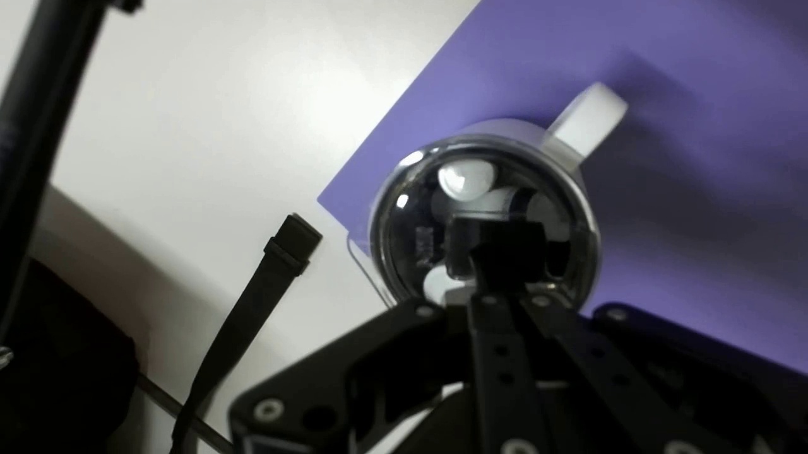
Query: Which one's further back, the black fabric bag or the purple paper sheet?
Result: The black fabric bag
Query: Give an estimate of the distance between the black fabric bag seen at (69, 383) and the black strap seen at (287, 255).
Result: 7.3 inches
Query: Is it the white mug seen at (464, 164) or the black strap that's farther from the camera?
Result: The black strap
